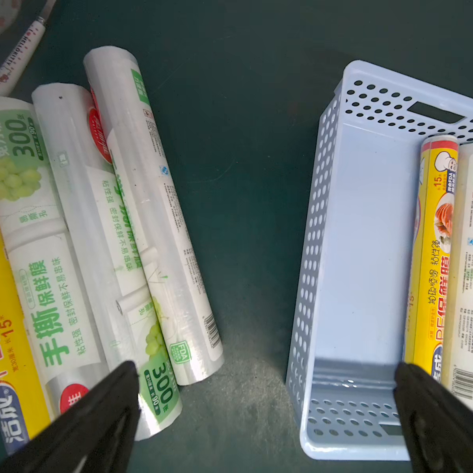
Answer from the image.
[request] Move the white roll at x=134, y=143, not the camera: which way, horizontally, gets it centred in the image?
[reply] Right.
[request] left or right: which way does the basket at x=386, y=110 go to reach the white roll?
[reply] Left.
